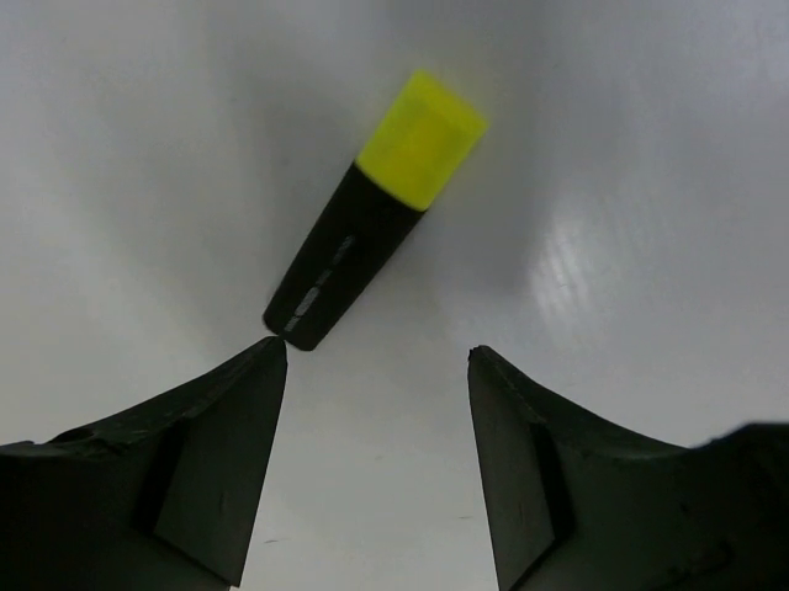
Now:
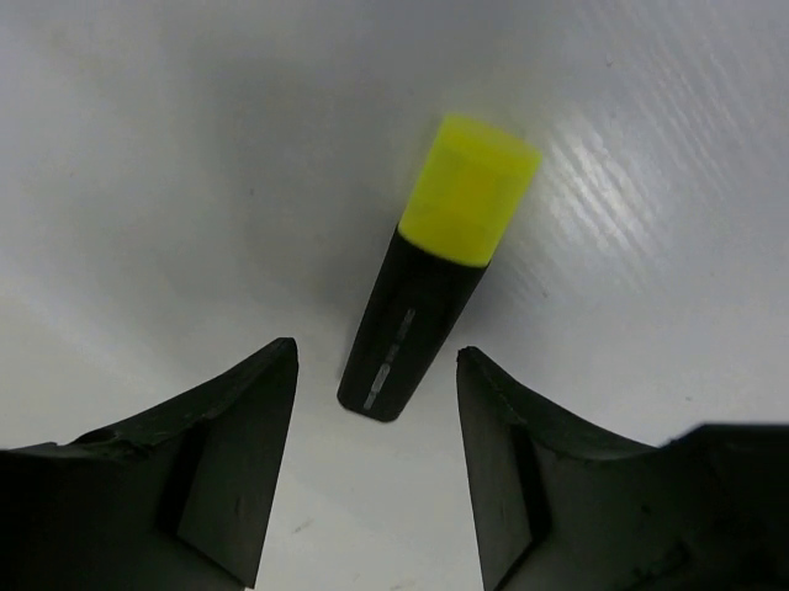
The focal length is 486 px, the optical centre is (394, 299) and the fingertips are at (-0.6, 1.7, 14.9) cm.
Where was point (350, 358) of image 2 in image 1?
[284, 280]
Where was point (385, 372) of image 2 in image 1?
[313, 295]
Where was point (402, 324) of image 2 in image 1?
[339, 249]
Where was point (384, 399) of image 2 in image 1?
[307, 325]
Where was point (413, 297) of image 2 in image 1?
[355, 224]
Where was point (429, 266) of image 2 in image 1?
[377, 198]
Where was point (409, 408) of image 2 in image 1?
[332, 337]
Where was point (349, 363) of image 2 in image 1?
[282, 285]
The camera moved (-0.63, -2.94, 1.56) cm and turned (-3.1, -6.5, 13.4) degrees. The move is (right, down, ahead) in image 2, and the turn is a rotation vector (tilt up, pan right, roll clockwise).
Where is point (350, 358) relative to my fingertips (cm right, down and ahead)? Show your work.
In image 1: (284, 280)
Lens distortion: small
With the camera's turn undone = (284, 280) rotated by (3.1, 6.5, -13.4) degrees = (336, 274)
Parallax in y = 274 − 358 = -84 px
Pixels from centre = 274 − 299 = -25 px
Depth = (focal length × move down − pixels from centre × move ahead) / parallax = (486 × (-2.94) − (-25) × 1.56) / (-84) = (-1428.84 − (-39)) / (-84) = -1389.84 / (-84) = 16.5 cm
Right of the camera = (x − centre x) × depth / focal length = (350 − 394) × 16.5 / 486 = -1.5 cm
Down from the camera = (y − centre y) × depth / focal length = (358 − 299) × 16.5 / 486 = 2.0 cm
Offset = (right, down, depth) − fingertips = (-1.5, 2.0, 16.5) − (-0.6, 1.7, 14.9) = (-0.9, 0.3, 1.6) cm
If I closed now, would that point be between the fingertips? maybe
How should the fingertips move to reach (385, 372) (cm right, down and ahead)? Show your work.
In image 1: (313, 295)
Lens distortion: small
With the camera's turn undone = (313, 295) rotated by (3.1, 6.5, -13.4) degrees = (367, 281)
Parallax in y = 281 − 372 = -91 px
Pixels from centre = 281 − 299 = -18 px
Depth = (focal length × move down − pixels from centre × move ahead) / parallax = (486 × (-2.94) − (-18) × 1.56) / (-91) = (-1428.84 − (-28.08)) / (-91) = -1400.76 / (-91) = 15.4 cm
Right of the camera = (x − centre x) × depth / focal length = (385 − 394) × 15.4 / 486 = -0.3 cm
Down from the camera = (y − centre y) × depth / focal length = (372 − 299) × 15.4 / 486 = 2.3 cm
Offset = (right, down, depth) − fingertips = (-0.3, 2.3, 15.4) − (-0.6, 1.7, 14.9) = (0.3, 0.6, 0.5) cm
If I closed now, would that point be between the fingertips? yes
